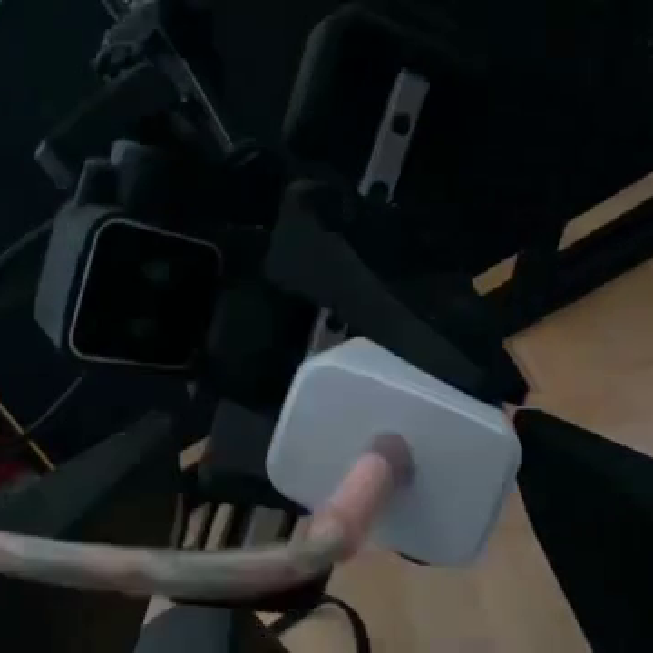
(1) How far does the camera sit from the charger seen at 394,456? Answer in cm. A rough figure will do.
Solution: 10 cm
